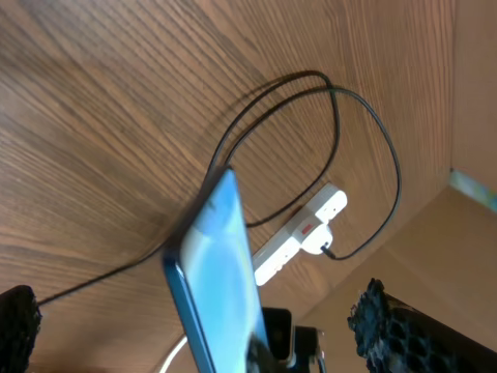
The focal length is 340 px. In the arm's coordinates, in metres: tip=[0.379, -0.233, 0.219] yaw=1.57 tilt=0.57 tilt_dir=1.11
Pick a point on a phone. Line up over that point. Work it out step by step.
Phone: at (208, 267)
Spot straight below the gripper: (170, 255)
Error right in the image: about 0.017 m
Error up in the image: about -0.022 m
Image right, in the arm's axes = (cos(yaw), sin(yaw)) = (cos(1.57), sin(1.57)) = (0.001, 1.000)
Image up, in the arm's axes = (-sin(yaw), cos(yaw)) = (-1.000, 0.001)
Move = error right * image right + error up * image up = 0.017 * (0.001, 1.000) + (-0.022) * (-1.000, 0.001) = (0.022, 0.017) m
New position = tip + move = (0.379, -0.233) + (0.022, 0.017) = (0.401, -0.216) m
Length of the move = sqrt(0.022^2 + 0.017^2) = 0.028 m
Lined up before moving (within 0.02 m)? 0.028 >= 0.02, so no
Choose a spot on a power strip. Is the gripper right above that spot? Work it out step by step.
Power strip: at (304, 233)
Spot straight below the gripper: (170, 255)
Error right in the image: about 0.276 m
Error up in the image: about -0.290 m, ignoring height (the point only appears above the landing spot because of the viewpoint)
Image right, in the arm's axes = (cos(yaw), sin(yaw)) = (cos(1.57), sin(1.57)) = (0.001, 1.000)
Image up, in the arm's axes = (-sin(yaw), cos(yaw)) = (-1.000, 0.001)
Move = error right * image right + error up * image up = 0.276 * (0.001, 1.000) + (-0.290) * (-1.000, 0.001) = (0.290, 0.276) m
New position = tip + move = (0.379, -0.233) + (0.290, 0.276) = (0.669, 0.043) m
Length of the move = sqrt(0.290^2 + 0.276^2) = 0.400 m
Lined up (within 0.02 m)? 0.400 >= 0.02, so no
